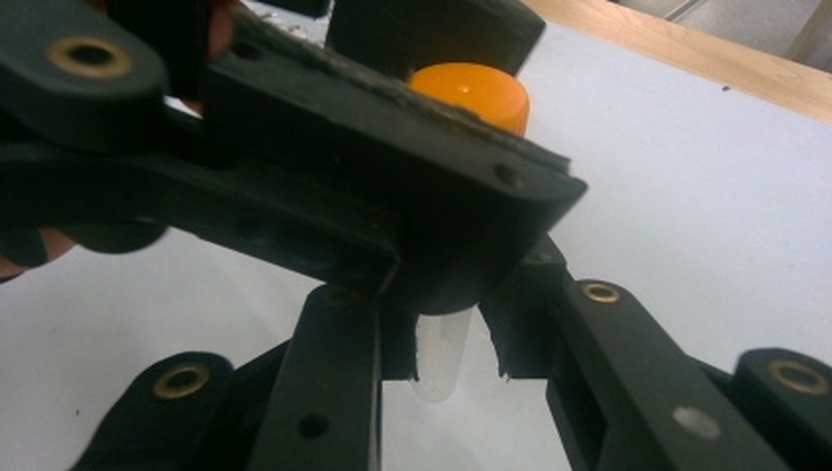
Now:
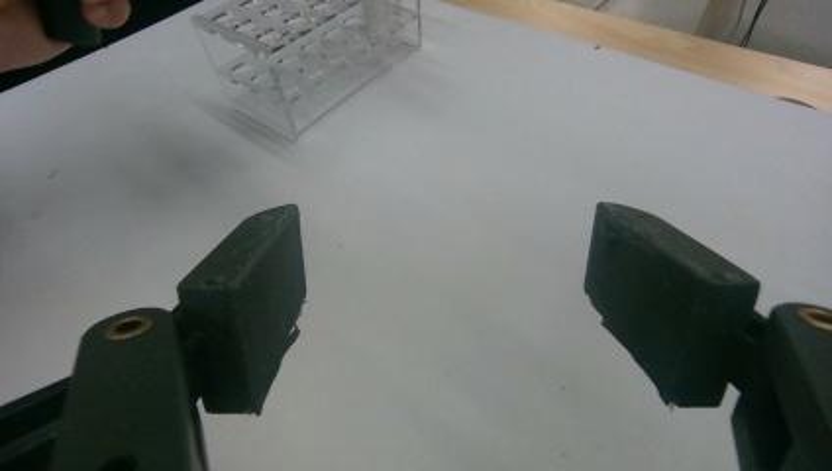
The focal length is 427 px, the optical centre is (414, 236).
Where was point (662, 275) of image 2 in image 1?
on the gripper
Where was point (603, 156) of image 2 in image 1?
[741, 247]
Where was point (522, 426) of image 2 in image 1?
out of view
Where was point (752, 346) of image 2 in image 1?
on the gripper
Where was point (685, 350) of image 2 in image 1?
on the gripper
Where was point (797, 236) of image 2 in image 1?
out of view
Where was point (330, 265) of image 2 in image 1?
hidden
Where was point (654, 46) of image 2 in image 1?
[794, 88]
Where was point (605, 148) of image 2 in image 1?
[743, 235]
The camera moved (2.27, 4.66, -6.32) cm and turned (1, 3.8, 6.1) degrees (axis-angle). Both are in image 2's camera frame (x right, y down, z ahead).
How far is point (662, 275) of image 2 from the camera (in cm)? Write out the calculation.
Match in image 1: it moves with the camera, so can't triangulate
Depth by eye ≈ 8.0 cm
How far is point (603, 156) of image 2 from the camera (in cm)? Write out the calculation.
Match in image 1: (741, 247)
Lens distortion: small
With the camera's turn undone = (741, 247) rotated by (-1, -3.8, -6.1) degrees = (698, 222)
Parallax in x = 698 - 603 = 95 px
Pixels from centre = 698 - 414 = 284 px
Depth = (focal length × move right - pixels from centre × move ahead) / parallax = (427 × 2.27 - 284 × (-6.32)) / 95 = (969.29 - (-1794.88)) / 95 = 2764.17 / 95 = 29.1 cm
